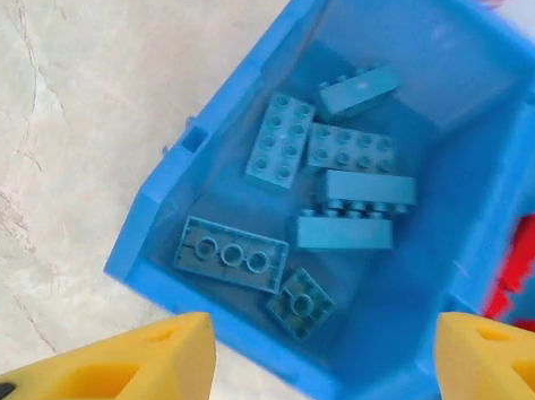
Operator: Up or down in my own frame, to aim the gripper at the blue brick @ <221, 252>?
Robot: Down.
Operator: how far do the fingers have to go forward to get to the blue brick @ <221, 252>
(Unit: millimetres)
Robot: Approximately 150 mm.
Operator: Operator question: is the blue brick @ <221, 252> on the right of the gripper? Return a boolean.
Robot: False
